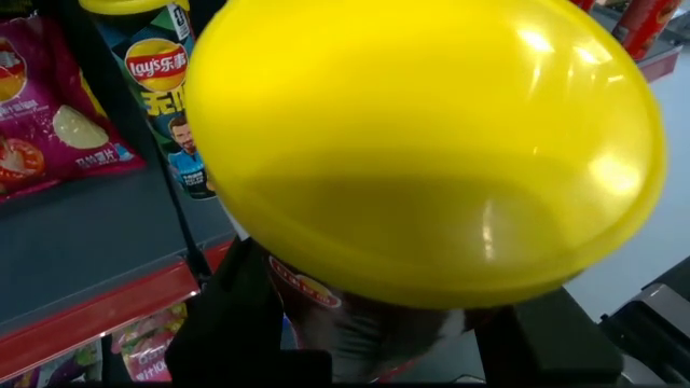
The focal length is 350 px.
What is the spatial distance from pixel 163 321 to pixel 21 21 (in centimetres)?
51.1

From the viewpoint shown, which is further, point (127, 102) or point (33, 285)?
point (127, 102)

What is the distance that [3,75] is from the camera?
344 millimetres

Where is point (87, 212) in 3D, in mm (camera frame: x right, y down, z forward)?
(-282, 15, 378)

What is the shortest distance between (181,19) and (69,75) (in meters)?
0.22

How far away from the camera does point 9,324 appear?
297 millimetres

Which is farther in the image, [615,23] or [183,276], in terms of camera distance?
[615,23]

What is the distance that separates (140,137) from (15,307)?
23.0cm

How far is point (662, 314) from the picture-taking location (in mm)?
424

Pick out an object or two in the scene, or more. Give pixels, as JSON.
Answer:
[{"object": "yellow-lidded can", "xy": [432, 140]}]

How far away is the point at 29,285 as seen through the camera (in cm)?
32.1

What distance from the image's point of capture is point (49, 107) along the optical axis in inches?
14.29

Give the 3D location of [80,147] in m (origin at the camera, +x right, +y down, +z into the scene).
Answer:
(-0.294, -0.057, 0.382)

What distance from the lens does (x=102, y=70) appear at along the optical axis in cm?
45.4

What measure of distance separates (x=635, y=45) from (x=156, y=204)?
30.33 inches

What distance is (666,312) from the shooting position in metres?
0.42

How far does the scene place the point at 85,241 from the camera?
1.157 ft

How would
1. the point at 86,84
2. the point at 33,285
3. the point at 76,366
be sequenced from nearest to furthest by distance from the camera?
the point at 33,285 < the point at 86,84 < the point at 76,366
